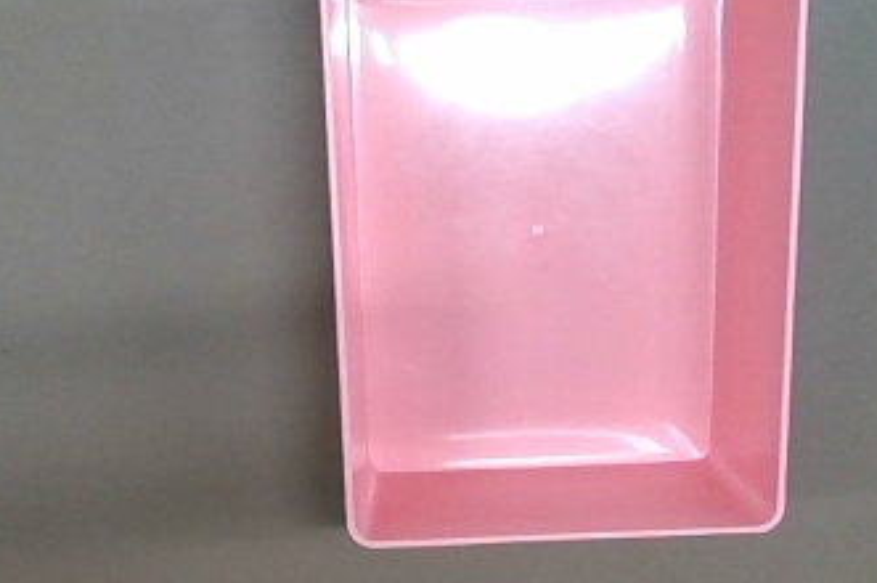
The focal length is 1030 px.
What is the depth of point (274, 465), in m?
0.666
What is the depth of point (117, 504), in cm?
67.5
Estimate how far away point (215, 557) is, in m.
0.682
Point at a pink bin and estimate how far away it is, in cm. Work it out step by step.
Position in the image: (565, 102)
Edges: (333, 240), (797, 221)
Span in the image = sqrt((797 - 333)^2 + (240 - 221)^2) = 464 px
Real span ≈ 25.6 cm
Depth = focal length * real span / span in the image = 1030 * 25.6 / 464 = 56.8 cm
